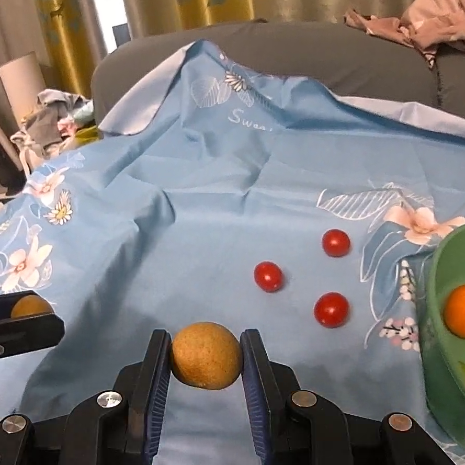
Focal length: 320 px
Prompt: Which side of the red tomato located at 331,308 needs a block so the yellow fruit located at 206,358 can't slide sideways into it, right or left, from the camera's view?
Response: left

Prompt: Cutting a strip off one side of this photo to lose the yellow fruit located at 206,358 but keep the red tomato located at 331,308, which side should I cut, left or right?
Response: left

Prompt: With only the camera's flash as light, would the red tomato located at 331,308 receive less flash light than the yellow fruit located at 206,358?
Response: yes

